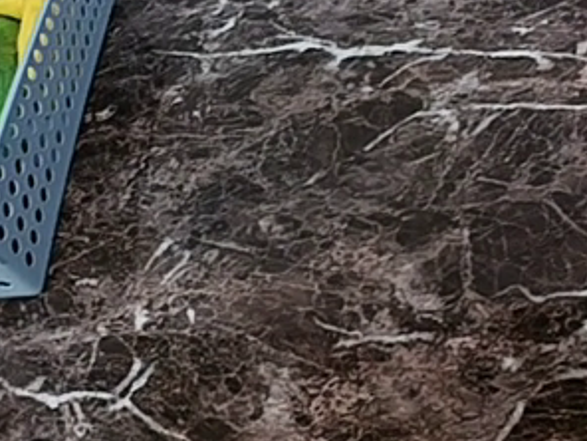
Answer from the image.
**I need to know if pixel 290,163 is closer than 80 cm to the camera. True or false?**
true

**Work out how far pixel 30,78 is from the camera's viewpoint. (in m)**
0.395

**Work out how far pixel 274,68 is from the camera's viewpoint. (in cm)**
44.3

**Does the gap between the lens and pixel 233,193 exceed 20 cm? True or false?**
true

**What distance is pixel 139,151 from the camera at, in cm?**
43.7

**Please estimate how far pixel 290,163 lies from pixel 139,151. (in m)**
0.107

